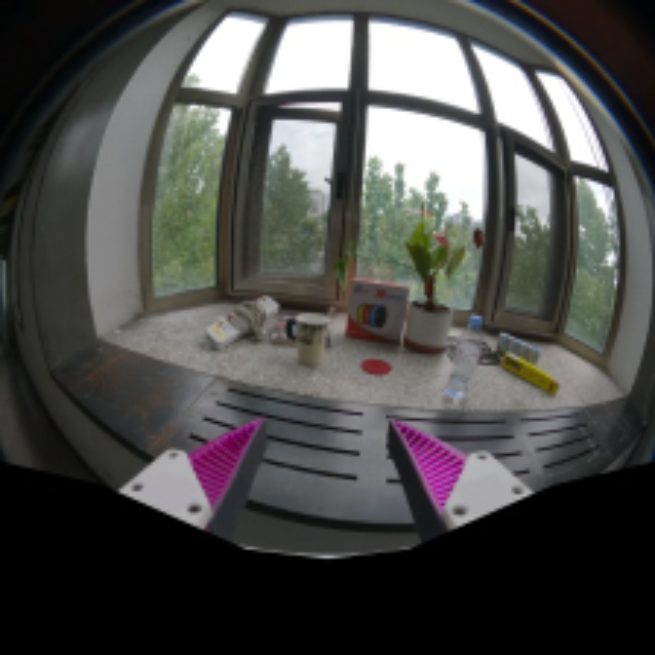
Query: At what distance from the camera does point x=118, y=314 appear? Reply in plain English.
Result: Around 81.6 cm.
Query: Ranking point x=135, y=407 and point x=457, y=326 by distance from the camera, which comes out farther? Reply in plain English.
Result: My answer is point x=457, y=326.
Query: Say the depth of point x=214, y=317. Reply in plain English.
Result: Point x=214, y=317 sits about 104.5 cm away.
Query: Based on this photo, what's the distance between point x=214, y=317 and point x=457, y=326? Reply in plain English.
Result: Straight line: 117.1 cm.
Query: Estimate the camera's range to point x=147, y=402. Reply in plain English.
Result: That's 46.7 cm.
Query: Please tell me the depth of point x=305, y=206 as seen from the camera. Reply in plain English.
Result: Roughly 111.4 cm.
